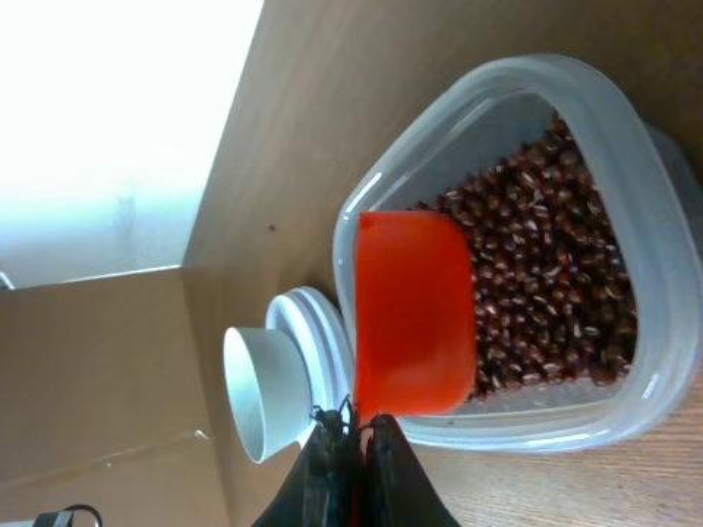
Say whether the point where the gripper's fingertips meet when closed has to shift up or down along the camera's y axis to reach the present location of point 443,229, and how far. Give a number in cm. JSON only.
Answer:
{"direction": "up", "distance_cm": 4.4}

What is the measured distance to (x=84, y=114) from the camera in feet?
2.018

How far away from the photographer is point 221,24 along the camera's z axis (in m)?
0.523

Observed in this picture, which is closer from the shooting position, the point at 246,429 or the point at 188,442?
the point at 246,429

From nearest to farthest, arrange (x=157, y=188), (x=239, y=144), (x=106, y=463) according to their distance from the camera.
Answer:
(x=239, y=144) < (x=157, y=188) < (x=106, y=463)

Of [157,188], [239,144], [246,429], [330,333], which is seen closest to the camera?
[330,333]

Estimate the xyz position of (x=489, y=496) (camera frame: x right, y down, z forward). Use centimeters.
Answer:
(8.2, 13.8, 27.6)

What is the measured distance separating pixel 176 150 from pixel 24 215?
12.32 inches

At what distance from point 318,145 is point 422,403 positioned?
34.7 centimetres

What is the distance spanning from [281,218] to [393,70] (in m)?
0.255

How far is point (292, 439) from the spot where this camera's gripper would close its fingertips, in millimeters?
340

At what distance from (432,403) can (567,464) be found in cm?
15.1

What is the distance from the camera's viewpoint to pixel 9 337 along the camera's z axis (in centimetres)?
106.0

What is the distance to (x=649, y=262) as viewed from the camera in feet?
0.349

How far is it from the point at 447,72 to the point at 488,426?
0.639 feet

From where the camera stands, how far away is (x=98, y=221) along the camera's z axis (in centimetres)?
90.7

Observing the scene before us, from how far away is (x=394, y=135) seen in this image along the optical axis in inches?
12.61

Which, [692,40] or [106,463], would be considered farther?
[106,463]

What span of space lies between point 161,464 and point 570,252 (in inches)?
46.30

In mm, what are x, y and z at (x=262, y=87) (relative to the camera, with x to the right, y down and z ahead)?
(-100, -200, 541)

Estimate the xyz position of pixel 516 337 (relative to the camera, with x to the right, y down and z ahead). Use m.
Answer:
(0.063, 0.028, 0.179)

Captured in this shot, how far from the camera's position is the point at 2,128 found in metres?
0.605

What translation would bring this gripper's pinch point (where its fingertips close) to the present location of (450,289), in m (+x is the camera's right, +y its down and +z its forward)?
(0.021, -0.028, 0.020)

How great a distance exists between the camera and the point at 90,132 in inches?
25.74

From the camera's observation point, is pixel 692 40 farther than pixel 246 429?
No

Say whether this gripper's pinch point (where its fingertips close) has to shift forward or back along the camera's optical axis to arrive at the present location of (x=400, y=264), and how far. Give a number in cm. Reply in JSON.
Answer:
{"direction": "forward", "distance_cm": 2.2}

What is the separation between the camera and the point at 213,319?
3.148 ft
